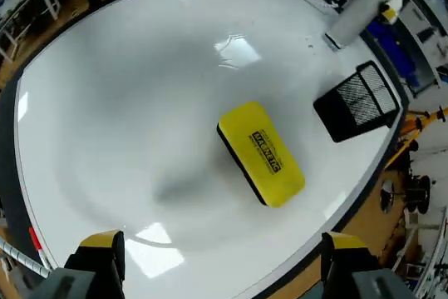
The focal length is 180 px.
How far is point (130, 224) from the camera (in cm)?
16.3
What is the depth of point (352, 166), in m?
0.221
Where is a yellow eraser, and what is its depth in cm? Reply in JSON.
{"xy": [247, 130], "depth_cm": 17.3}
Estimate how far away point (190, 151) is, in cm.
18.7
